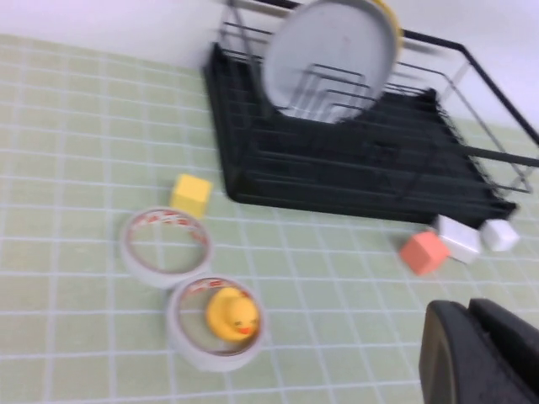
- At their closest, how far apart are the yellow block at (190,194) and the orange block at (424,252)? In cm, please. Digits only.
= 25
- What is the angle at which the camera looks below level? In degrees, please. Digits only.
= 40
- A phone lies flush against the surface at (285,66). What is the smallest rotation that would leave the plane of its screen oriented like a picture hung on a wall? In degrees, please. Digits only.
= 6
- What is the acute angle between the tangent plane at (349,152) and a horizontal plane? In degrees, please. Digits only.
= 2
